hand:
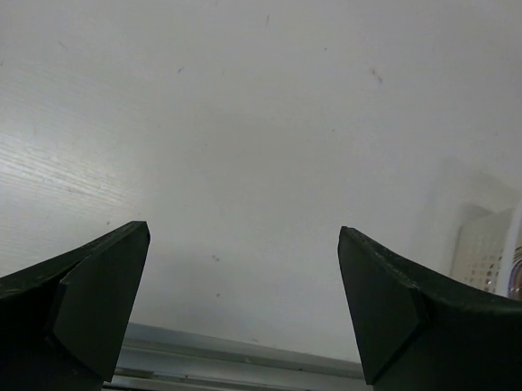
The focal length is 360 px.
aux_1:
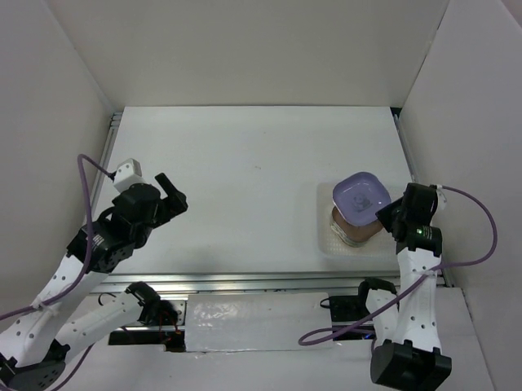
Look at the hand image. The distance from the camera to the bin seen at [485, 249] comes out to 47.8 centimeters.
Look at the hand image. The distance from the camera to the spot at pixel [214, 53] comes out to 40.6 centimeters.
